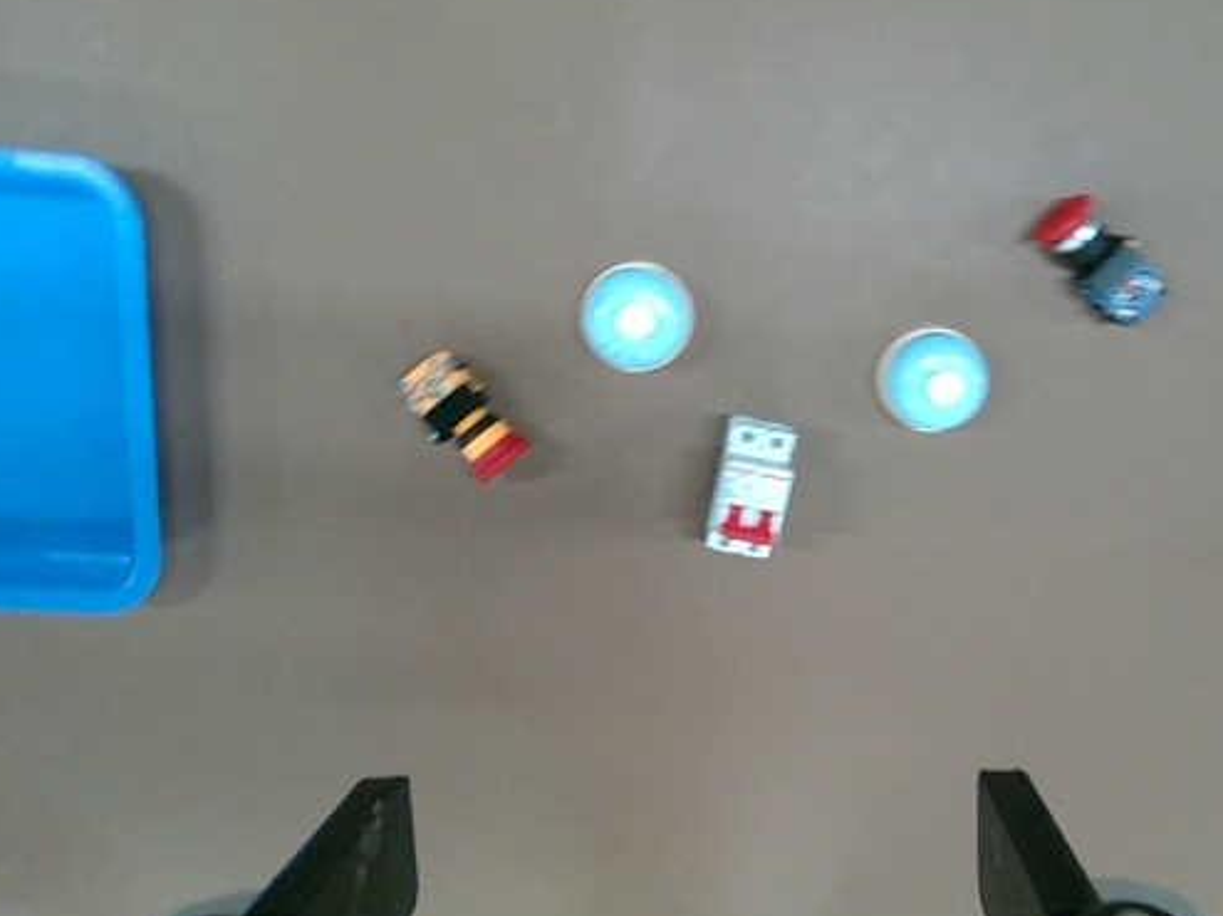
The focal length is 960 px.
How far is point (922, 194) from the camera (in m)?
0.568
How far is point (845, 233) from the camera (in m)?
0.571
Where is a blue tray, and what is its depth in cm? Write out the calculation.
Position in the image: (55, 350)
Endpoints: (60, 154), (60, 610)
Apparent span = 610 − 154 = 456 px
Actual span ≈ 26.2 cm
Distance from the camera = focal length × actual span / apparent span = 960 × 26.2 / 456 = 55.2 cm
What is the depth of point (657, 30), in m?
0.541
